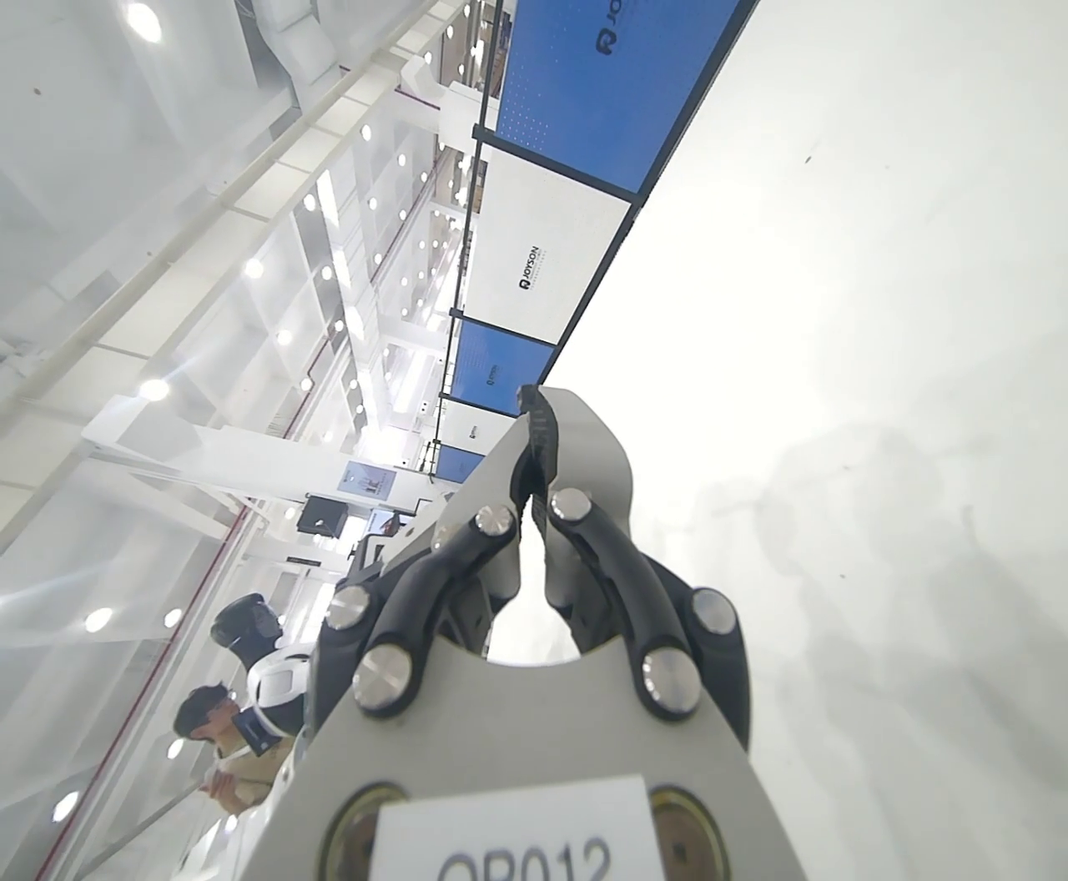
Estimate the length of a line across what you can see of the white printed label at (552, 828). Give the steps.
True size: about 3.5 cm
Opposite edges: (376, 828), (653, 828)
Size in the image = 653 - 376 = 277 px
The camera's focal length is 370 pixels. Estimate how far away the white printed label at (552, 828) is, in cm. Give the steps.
Distance from the camera = focal length * true size / size in the image = 370 * 3.5 / 277 = 4.7 cm
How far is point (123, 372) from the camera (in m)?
3.086
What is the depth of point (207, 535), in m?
4.152
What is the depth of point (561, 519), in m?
0.085
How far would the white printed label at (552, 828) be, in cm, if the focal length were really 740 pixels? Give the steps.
Distance from the camera = focal length * true size / size in the image = 740 * 3.5 / 277 = 9.4 cm
